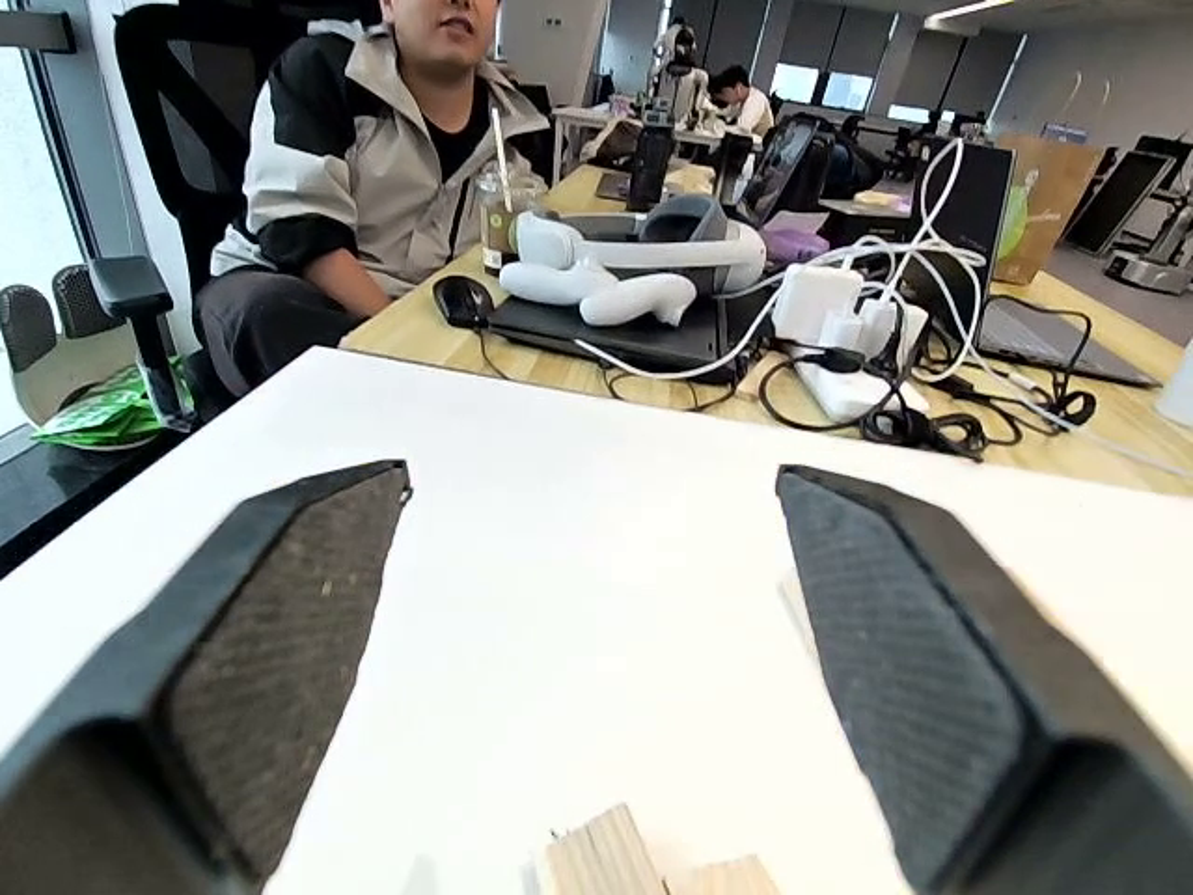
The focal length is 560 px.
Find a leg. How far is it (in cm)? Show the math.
Location: (263, 317)
Opposite edges: (210, 347), (318, 289)
Apparent size = √((318 − 210)² + (347 − 289)²) = 123 px
Physical size ≈ 16.8 cm
Distance = focal length × physical size / apparent size = 560 × 16.8 / 123 = 76.5 cm
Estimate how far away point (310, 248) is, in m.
0.84
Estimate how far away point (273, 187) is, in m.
0.84
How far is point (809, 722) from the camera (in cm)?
27.6
